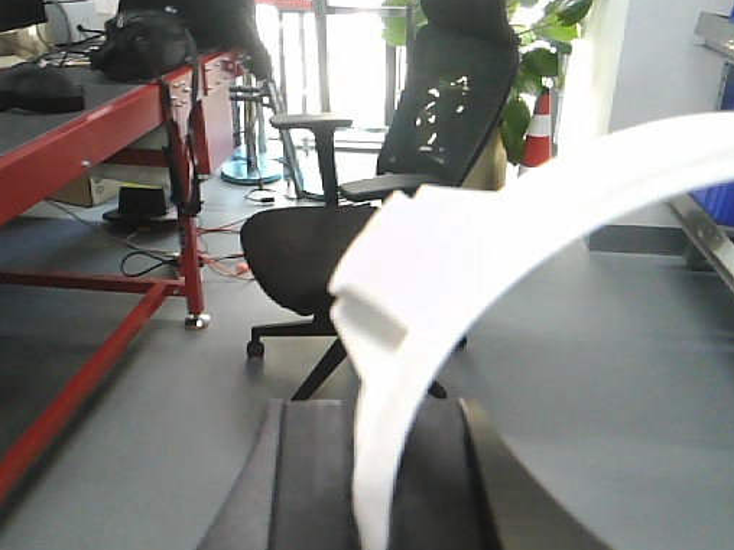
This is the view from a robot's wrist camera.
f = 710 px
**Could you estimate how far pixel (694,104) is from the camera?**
That's 94.0 inches.

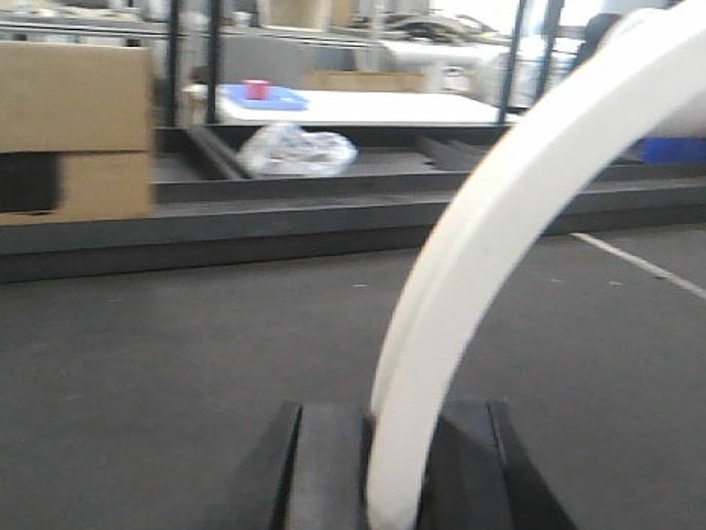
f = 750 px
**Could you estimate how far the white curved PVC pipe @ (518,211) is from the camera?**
That's 3.5 inches.

